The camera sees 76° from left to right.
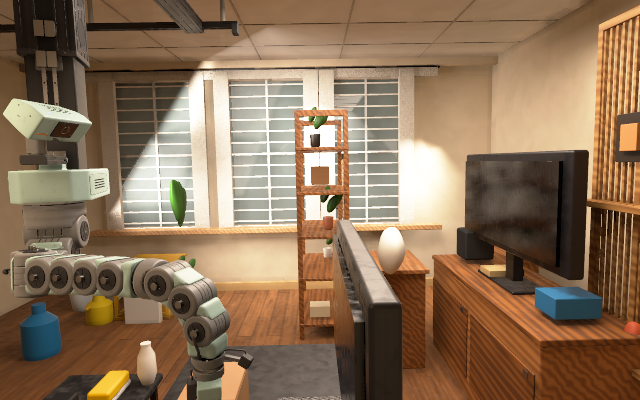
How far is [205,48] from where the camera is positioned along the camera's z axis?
4.211 metres

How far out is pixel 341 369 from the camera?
90.1 centimetres

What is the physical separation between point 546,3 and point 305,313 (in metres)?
3.213

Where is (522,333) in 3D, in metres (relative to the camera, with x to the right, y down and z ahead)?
(0.946, 0.623, 1.925)

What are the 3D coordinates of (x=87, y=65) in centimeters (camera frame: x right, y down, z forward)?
(-74.2, -42.9, 131.6)

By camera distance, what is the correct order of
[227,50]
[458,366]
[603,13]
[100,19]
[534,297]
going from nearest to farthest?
[534,297], [458,366], [603,13], [100,19], [227,50]

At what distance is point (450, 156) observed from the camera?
493.1 cm

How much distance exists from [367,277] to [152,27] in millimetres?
2686

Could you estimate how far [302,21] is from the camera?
3456mm

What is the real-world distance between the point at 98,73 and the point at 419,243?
13.851ft

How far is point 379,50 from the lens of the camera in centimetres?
441.6

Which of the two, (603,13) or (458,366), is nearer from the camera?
(458,366)

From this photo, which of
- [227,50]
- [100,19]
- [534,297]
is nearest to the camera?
[534,297]

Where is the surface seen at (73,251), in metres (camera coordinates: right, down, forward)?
(-0.695, 0.145, 1.162)

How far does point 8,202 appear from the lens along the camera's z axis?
4419 mm

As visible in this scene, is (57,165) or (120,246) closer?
(57,165)

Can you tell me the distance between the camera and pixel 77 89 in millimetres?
1236

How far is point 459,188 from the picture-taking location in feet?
16.302

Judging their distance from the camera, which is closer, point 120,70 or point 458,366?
point 458,366

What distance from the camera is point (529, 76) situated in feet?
13.187

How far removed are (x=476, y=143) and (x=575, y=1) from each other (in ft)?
6.493

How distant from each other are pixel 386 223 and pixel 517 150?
5.307 feet

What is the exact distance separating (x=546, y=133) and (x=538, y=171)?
6.480ft
